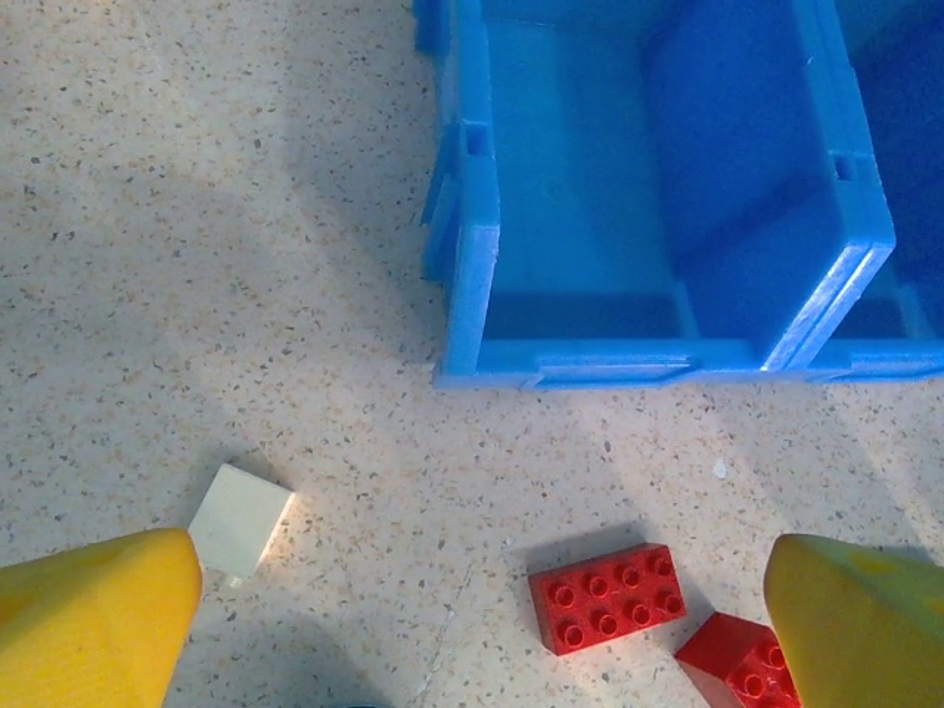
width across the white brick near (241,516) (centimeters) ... 3.2
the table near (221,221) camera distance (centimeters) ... 27.5
